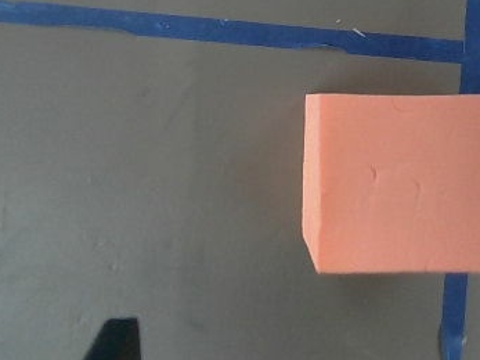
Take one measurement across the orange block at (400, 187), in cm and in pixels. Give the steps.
Real span ≈ 5.7 cm
Edge pixels: (400, 96), (400, 270)
Apparent span = 270 − 96 = 174 px
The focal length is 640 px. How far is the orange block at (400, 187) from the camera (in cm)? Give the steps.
Distance = focal length × real span / apparent span = 640 × 5.7 / 174 = 21.0 cm
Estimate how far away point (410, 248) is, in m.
0.21
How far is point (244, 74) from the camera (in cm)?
26.8
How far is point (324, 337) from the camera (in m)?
0.27
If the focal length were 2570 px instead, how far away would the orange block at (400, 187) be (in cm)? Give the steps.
Distance = focal length × real span / apparent span = 2570 × 5.7 / 174 = 84.2 cm
